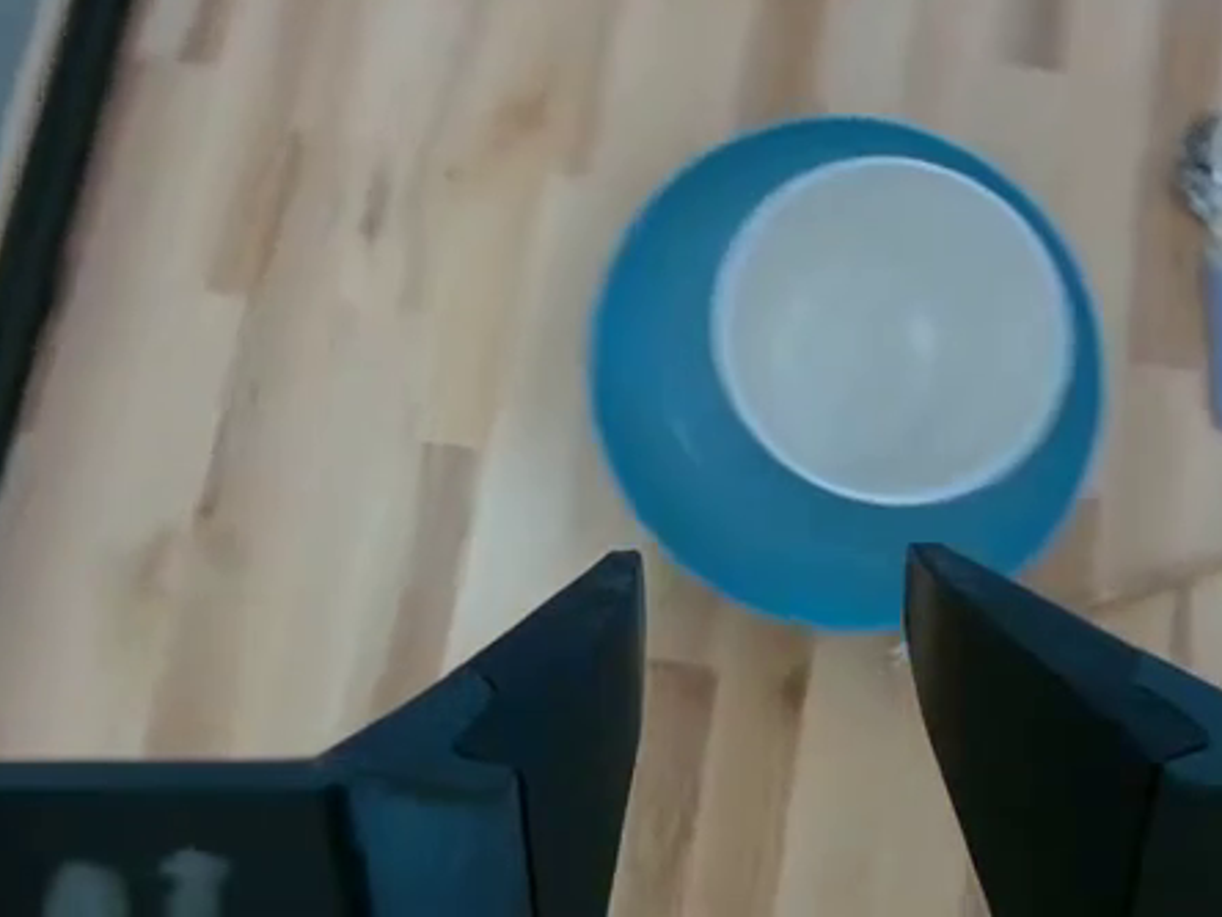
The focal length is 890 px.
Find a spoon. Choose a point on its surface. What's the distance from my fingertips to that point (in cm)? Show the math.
Where the fingertips would meet: at (770, 588), depth ≈ 11.0 cm
Spoon: at (1215, 147), depth ≈ 46.2 cm
Ahead = object depth - fingertip depth = 46.2 - 11.0 = 35.2 cm
Right of the fingertips ≈ 26.5 cm
Down from the fingertips ≈ -16.8 cm
Total distance = √(ahead² + right² + down²) = √(35.2² + 26.5² + (-16.8)²) = 47.2 cm
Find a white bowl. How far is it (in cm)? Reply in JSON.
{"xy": [890, 307], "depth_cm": 42.2}
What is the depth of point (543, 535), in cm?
43.6
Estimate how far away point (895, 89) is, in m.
0.48
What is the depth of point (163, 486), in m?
0.43
